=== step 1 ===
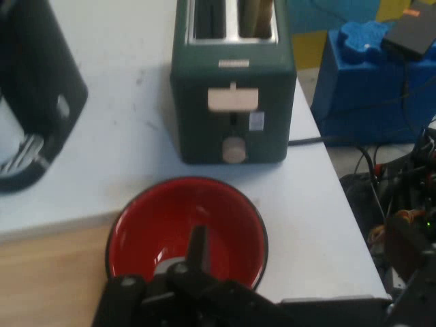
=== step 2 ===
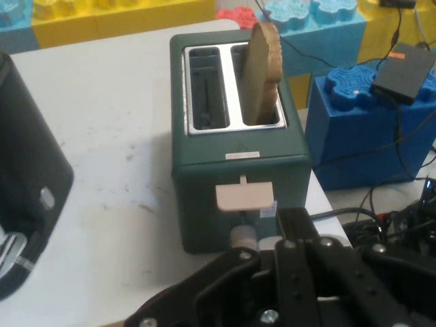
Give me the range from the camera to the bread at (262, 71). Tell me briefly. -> About 15.7 inches.
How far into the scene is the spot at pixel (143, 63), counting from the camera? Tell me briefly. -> Depth: 28.1 inches.
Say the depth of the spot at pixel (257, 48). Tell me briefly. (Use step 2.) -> The depth is 16.5 inches.
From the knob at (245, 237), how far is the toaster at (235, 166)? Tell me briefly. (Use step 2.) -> About 3.9 inches.
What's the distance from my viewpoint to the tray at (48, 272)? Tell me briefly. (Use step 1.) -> 17.6 inches or so.
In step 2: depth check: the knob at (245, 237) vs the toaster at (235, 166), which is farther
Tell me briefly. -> the knob
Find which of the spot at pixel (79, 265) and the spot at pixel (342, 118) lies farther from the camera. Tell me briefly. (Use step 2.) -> The spot at pixel (342, 118) is more distant.
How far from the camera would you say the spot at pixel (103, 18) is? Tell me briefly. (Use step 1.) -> About 28.2 inches from the camera.
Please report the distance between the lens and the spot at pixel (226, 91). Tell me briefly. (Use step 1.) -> Roughly 15.9 inches.
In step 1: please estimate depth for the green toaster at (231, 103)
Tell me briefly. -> Close to 15.6 inches.
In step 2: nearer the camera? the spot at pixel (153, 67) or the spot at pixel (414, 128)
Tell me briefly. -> That's the spot at pixel (153, 67).
